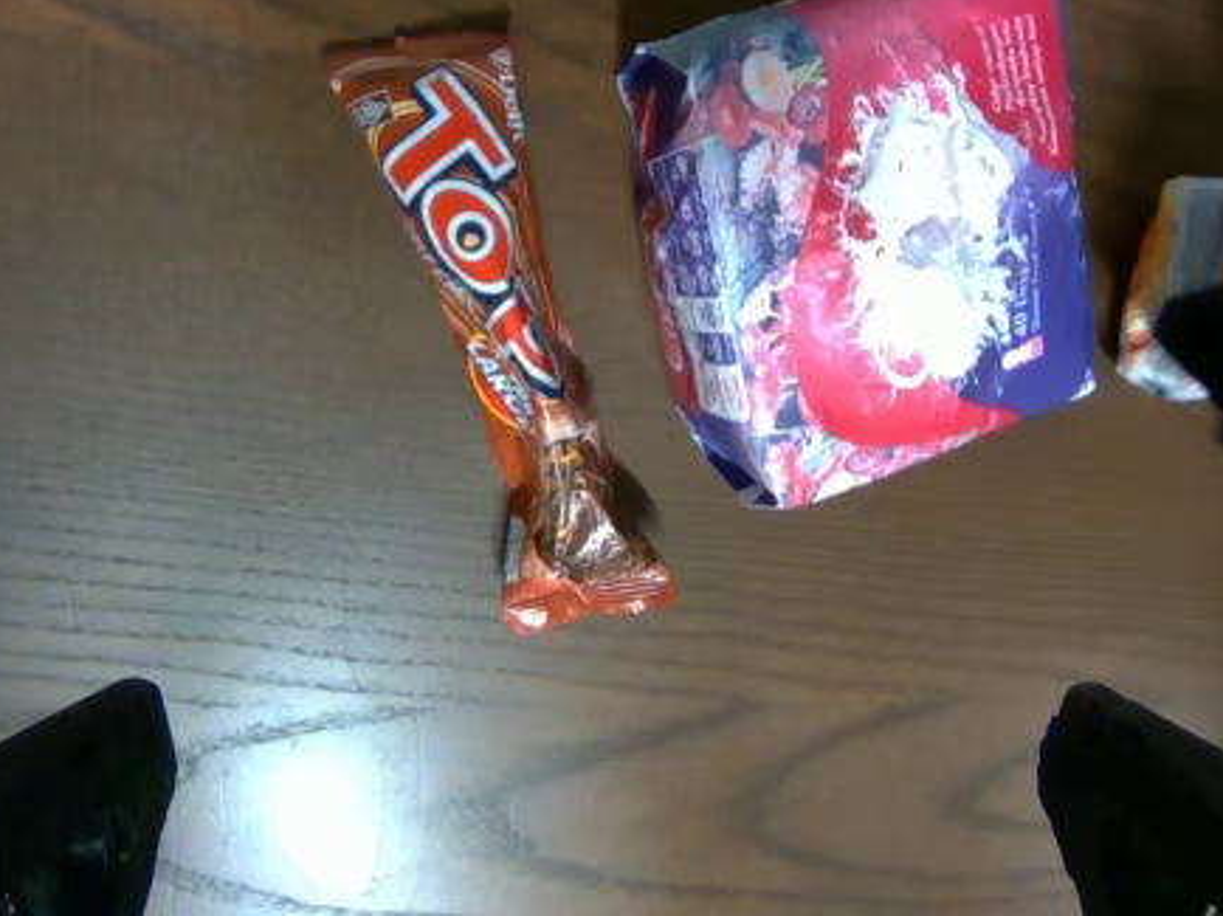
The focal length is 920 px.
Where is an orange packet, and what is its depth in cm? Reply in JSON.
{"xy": [424, 88], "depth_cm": 23.4}
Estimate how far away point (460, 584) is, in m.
0.28
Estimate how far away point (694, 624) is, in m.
0.31
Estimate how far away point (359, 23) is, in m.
0.25
